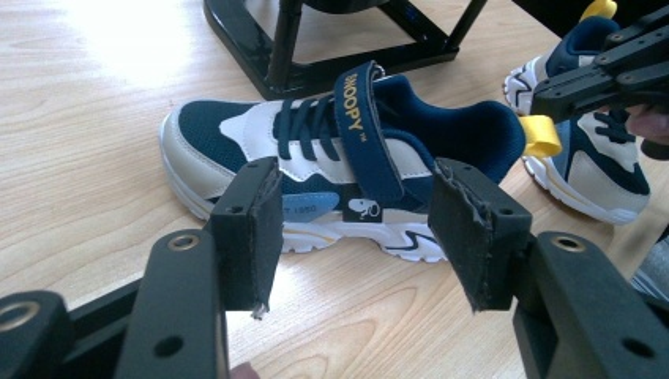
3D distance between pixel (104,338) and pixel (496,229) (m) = 0.081
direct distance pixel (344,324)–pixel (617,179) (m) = 0.261
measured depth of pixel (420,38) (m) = 0.414
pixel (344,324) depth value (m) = 0.203
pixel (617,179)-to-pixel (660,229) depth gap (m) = 0.062
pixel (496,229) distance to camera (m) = 0.077
